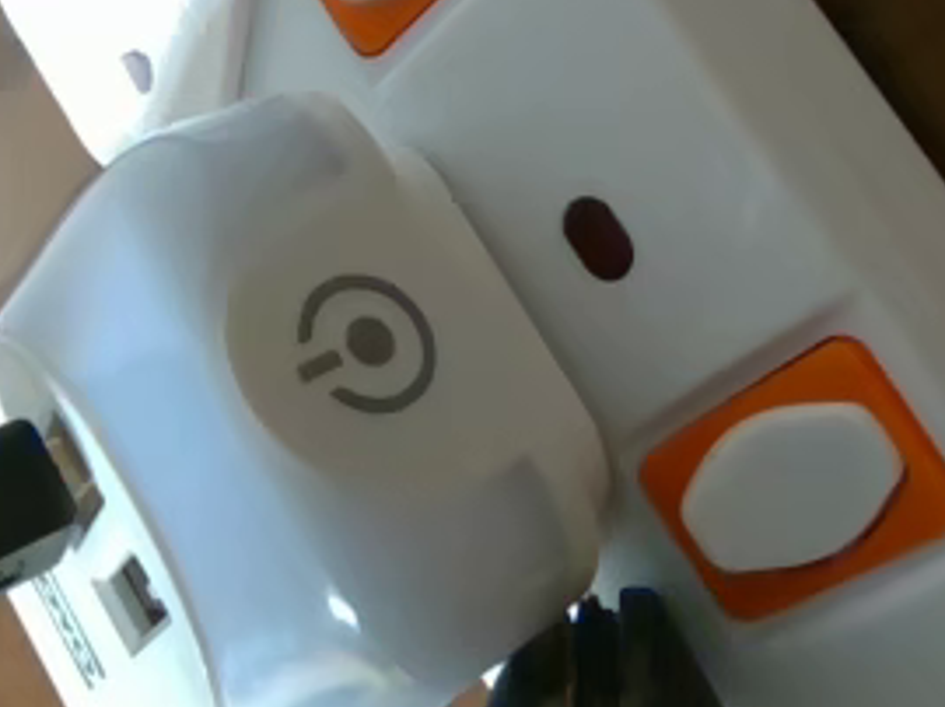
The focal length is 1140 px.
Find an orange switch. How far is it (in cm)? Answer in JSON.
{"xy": [831, 379], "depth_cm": 8.1}
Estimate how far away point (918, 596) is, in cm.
8.1
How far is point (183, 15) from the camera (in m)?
0.106
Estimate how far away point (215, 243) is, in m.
0.071
